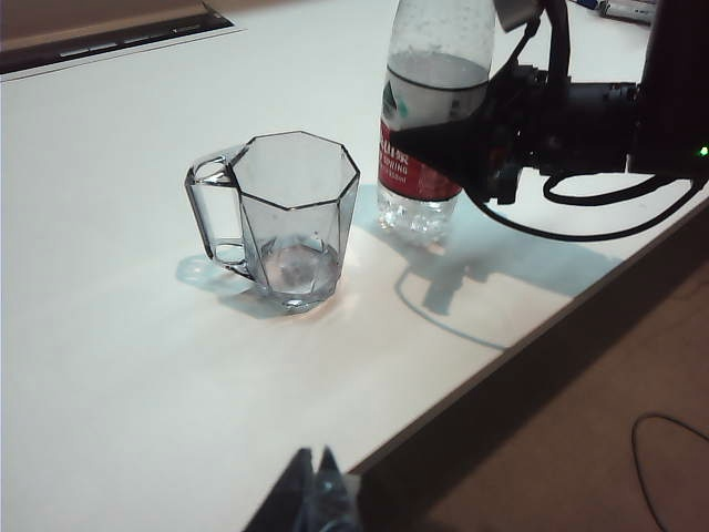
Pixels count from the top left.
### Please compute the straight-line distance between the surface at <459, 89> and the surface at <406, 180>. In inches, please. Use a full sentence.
The surface at <459, 89> and the surface at <406, 180> are 3.1 inches apart.

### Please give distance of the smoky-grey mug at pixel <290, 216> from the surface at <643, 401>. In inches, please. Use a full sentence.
The actual distance between the smoky-grey mug at pixel <290, 216> and the surface at <643, 401> is close to 48.1 inches.

